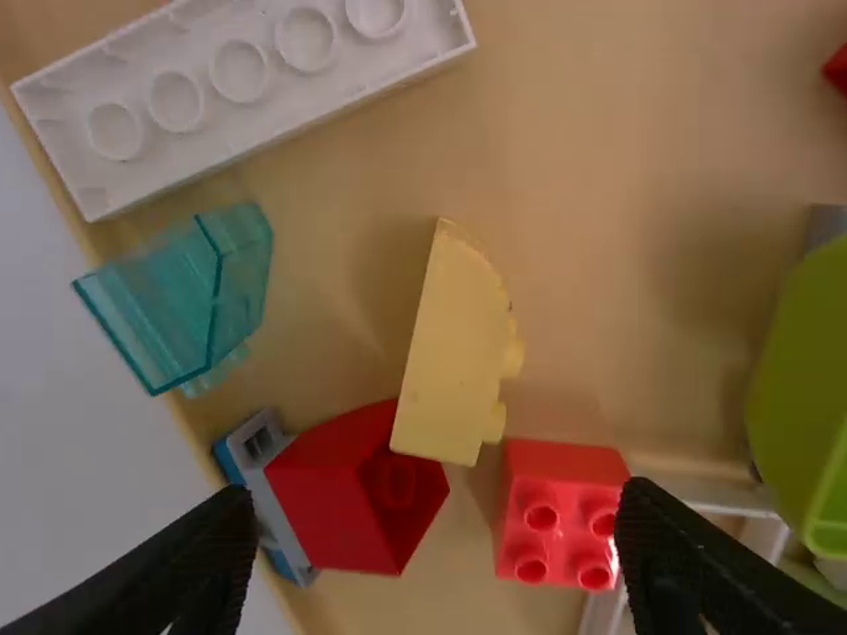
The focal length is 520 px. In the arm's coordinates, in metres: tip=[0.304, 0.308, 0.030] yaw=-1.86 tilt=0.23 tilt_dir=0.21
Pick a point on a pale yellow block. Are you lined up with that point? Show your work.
Pale yellow block: at (466, 344)
Where the gripper would land: (447, 454)
Offset right in the image ≈ 0.004 m
Offset up in the image ≈ 0.025 m
Image right, in the arm's axes = (cos(yaw), sin(yaw)) = (cos(-1.86), sin(-1.86)) = (-0.285, -0.958)
Image up, in the arm's axes = (-sin(yaw), cos(yaw)) = (0.958, -0.285)
Move = offset right × image right + offset up × image up = 0.004 × (-0.285, -0.958) + 0.025 × (0.958, -0.285) = (0.023, -0.011) m
New position = tip + move = (0.304, 0.308) + (0.023, -0.011) = (0.327, 0.297) m
Length of the move = √(0.023² + (-0.011)²) = 0.025 m
Lined up (within 0.02 m)? 0.025 ≥ 0.02, so no
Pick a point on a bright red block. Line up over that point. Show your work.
Bright red block: at (360, 503)
Where the gripper would land: (447, 454)
Offset right in the image ≈ -0.021 m
Offset up in the image ≈ -0.017 m
Image right, in the arm's axes = (cos(yaw), sin(yaw)) = (cos(-1.86), sin(-1.86)) = (-0.285, -0.958)
Image up, in the arm's axes = (-sin(yaw), cos(yaw)) = (0.958, -0.285)
Move = offset right × image right + offset up × image up = -0.021 × (-0.285, -0.958) + (-0.017) × (0.958, -0.285) = (-0.010, 0.025) m
New position = tip + move = (0.304, 0.308) + (-0.010, 0.025) = (0.294, 0.333) m
Length of the move = √((-0.010)² + 0.025²) = 0.027 m
Lined up before moving (within 0.02 m)? 0.027 ≥ 0.02, so no
